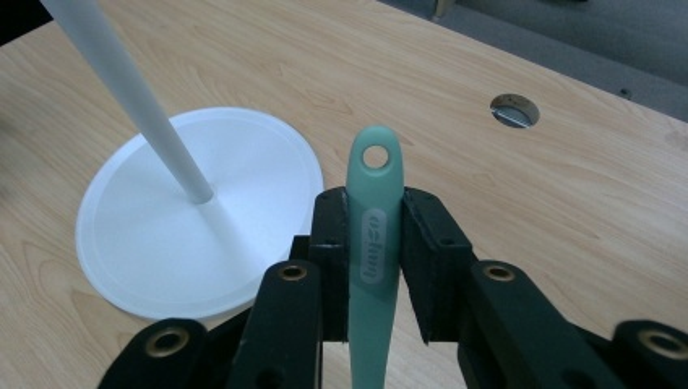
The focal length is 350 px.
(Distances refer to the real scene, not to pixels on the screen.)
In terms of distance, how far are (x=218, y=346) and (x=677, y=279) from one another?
35.1 centimetres

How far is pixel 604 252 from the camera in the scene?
0.283m

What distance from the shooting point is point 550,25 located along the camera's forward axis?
1427mm

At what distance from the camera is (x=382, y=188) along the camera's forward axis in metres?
0.098

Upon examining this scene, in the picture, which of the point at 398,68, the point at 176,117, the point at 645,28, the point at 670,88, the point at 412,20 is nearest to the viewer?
the point at 176,117

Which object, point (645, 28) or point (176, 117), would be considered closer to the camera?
point (176, 117)

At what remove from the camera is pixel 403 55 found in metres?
0.412

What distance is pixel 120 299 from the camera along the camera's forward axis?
0.257m

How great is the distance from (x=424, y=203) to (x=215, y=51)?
40.7cm

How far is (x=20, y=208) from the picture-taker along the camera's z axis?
30.9 cm

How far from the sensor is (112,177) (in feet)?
1.025

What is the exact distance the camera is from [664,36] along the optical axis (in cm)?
137.9

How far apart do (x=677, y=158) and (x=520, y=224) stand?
0.181 m

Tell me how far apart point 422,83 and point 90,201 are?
34.1cm

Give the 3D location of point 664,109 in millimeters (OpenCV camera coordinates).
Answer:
(1081, -286, 1179)

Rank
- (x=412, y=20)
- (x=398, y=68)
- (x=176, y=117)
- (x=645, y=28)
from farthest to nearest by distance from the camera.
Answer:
(x=645, y=28) → (x=412, y=20) → (x=398, y=68) → (x=176, y=117)

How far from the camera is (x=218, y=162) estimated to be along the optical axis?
0.319 meters

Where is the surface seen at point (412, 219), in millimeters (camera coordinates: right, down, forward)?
(18, 7, 90)

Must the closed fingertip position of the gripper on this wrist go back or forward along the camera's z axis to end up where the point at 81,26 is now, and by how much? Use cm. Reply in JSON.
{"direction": "forward", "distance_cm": 4.7}

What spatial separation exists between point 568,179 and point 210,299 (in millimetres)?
323

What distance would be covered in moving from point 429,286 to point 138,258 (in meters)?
0.265

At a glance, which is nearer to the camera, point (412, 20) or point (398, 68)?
point (398, 68)

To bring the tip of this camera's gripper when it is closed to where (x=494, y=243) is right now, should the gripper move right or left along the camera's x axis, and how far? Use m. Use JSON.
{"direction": "right", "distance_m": 0.115}

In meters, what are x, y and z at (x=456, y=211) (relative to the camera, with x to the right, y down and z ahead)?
(0.098, 0.015, 0.304)

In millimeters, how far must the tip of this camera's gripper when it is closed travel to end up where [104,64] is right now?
161

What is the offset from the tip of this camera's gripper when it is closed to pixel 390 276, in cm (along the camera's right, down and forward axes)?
(0.6, 2.0, 0.1)

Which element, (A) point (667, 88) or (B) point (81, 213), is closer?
(B) point (81, 213)
